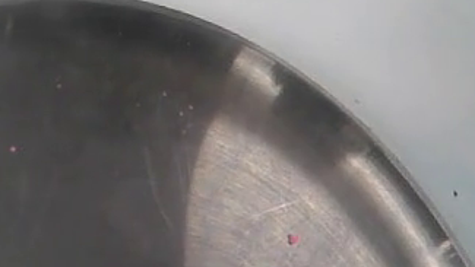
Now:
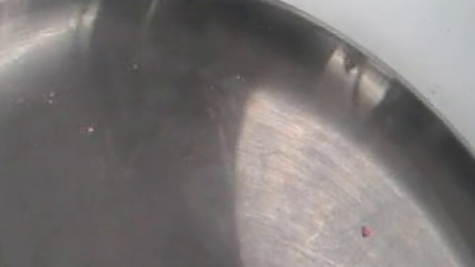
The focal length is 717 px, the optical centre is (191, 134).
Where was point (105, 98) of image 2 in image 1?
[28, 118]
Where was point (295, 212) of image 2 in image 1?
[222, 222]
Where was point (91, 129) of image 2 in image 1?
[14, 148]
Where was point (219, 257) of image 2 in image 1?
out of view
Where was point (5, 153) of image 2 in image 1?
out of view
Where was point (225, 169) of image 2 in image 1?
[151, 183]
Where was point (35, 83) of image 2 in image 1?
out of view
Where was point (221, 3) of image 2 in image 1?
[143, 23]
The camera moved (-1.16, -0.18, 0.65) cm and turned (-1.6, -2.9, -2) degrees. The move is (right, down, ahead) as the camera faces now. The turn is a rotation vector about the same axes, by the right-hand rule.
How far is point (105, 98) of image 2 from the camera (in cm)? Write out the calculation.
In image 1: (28, 118)
Lens distortion: small
Corrected for the turn = (28, 118) rotated by (1.6, 2.9, 2) degrees = (67, 93)
Disparity in x = 67 - 105 = -38 px
Pixels from centre = 67 - 191 = -124 px
Depth = (focal length * move right - pixels from centre * move ahead) / disparity = (717 * (-1.16) - (-124) * 0.65) / (-38) = (-831.72 - (-80.6)) / (-38) = -751.12 / (-38) = 19.8 cm
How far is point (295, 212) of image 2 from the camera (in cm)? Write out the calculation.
In image 1: (222, 222)
Lens distortion: small
Corrected for the turn = (222, 222) rotated by (1.6, 2.9, 2) degrees = (256, 204)
Disparity in x = 256 - 295 = -39 px
Pixels from centre = 256 - 191 = 65 px
Depth = (focal length * move right - pixels from centre * move ahead) / disparity = (717 * (-1.16) - 65 * 0.65) / (-39) = (-831.72 - 42.25) / (-39) = -873.97 / (-39) = 22.4 cm
